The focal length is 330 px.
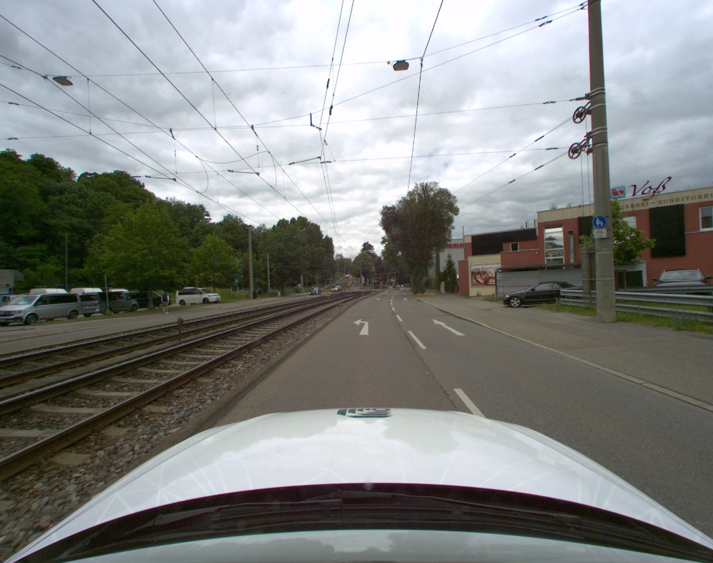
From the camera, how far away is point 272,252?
209ft

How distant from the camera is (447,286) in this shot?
47590mm

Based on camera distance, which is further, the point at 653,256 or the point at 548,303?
the point at 653,256

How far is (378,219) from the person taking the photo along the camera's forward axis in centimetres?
5016

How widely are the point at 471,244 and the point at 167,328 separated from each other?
34.3 metres

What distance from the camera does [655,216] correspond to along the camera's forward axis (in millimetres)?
22686

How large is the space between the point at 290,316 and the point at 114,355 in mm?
9646

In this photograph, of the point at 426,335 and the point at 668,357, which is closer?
the point at 668,357

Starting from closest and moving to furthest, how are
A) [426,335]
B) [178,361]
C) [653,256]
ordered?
1. [178,361]
2. [426,335]
3. [653,256]

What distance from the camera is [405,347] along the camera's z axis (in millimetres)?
7883

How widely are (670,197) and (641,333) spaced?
21.0 meters

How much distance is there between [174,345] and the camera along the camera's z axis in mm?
8826

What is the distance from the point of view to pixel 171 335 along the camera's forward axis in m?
11.8

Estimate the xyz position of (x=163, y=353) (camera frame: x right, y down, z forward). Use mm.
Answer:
(-4213, 1560, 7210)

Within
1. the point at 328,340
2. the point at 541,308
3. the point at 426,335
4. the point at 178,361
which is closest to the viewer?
the point at 178,361

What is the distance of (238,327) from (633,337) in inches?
482

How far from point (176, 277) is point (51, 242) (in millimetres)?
59843

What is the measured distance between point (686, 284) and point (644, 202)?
12289mm

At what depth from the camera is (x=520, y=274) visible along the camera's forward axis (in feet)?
82.8

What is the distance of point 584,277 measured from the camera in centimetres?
1153

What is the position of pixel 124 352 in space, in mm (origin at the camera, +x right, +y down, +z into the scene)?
(-5861, 1759, 8365)

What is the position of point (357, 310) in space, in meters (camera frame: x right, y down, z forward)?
(0.03, 1.75, 20.18)

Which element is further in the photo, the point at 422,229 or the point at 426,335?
the point at 422,229
